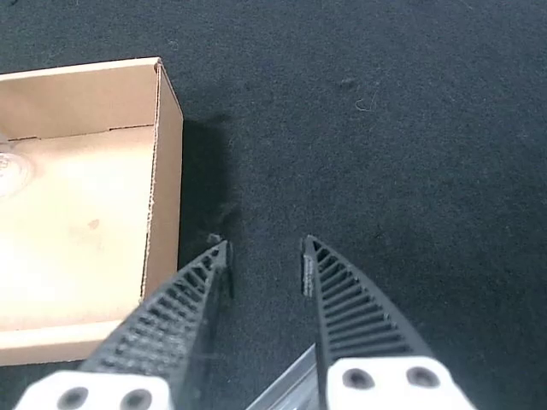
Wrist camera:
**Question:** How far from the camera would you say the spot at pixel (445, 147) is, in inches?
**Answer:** It's about 9.0 in away.

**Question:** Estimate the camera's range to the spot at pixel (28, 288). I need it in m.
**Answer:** It's 0.216 m away.

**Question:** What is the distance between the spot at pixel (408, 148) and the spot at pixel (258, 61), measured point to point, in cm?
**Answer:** 12.3 cm

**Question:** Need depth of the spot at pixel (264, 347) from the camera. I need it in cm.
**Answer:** About 19.0 cm from the camera.

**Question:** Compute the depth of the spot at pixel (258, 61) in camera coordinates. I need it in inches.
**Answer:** Maybe 11.0 in.

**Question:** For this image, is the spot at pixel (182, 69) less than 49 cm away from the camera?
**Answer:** yes

